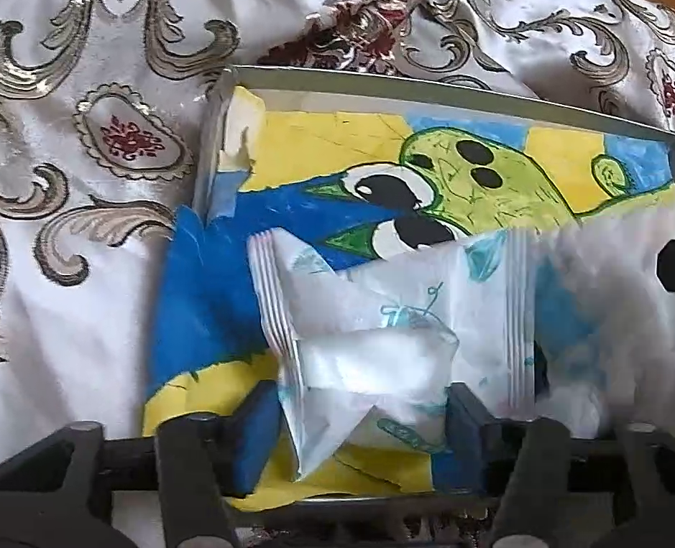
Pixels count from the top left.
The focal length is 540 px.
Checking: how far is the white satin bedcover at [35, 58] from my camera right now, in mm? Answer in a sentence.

The white satin bedcover at [35, 58] is at a depth of 228 millimeters.

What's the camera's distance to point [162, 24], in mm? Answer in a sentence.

The depth of point [162, 24] is 262 millimeters.

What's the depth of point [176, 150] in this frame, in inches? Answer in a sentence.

From where the picture was taken, point [176, 150] is about 10.6 inches away.

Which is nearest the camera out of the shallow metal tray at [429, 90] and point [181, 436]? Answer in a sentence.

Of point [181, 436] and the shallow metal tray at [429, 90], the one nearer the lens is point [181, 436].

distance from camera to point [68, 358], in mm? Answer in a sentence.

Along the camera's viewing axis, point [68, 358] is 166 millimeters out.

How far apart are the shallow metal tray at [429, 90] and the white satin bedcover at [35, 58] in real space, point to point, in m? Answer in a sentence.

The shallow metal tray at [429, 90] and the white satin bedcover at [35, 58] sit about 0.233 meters from each other.

